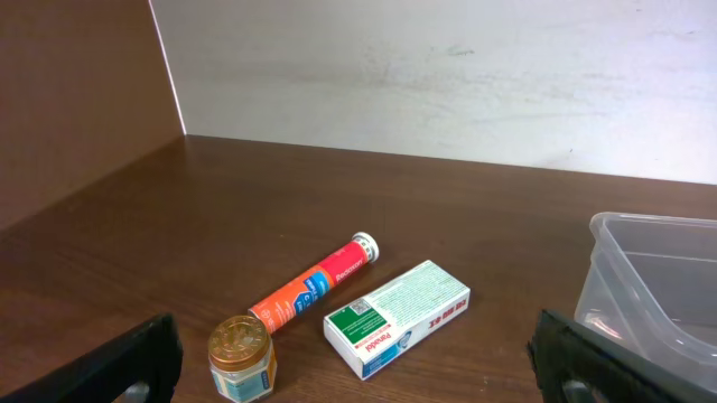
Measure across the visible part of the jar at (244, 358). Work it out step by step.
True span ≈ 4.0 cm
Edge pixels: (211, 366), (273, 352)
Span in the image = √((273 - 211)² + (366 - 352)²) = 64 px
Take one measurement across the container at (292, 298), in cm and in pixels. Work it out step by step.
True span ≈ 2.6 cm
Edge pixels: (307, 270), (324, 294)
Span in the image = √((324 - 307)² + (294 - 270)²) = 29 px
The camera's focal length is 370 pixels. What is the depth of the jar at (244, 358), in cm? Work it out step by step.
Distance from the camera = focal length · true span / span in the image = 370 · 4.0 / 64 = 23.1 cm
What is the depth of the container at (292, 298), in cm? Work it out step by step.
Distance from the camera = focal length · true span / span in the image = 370 · 2.6 / 29 = 33.2 cm
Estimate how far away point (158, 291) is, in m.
0.35
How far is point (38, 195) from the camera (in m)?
0.49
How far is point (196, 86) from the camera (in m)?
0.69
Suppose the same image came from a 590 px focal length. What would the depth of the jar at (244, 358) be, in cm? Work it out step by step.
Distance from the camera = focal length · true span / span in the image = 590 · 4.0 / 64 = 36.9 cm
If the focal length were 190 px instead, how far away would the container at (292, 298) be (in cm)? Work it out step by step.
Distance from the camera = focal length · true span / span in the image = 190 · 2.6 / 29 = 17.0 cm
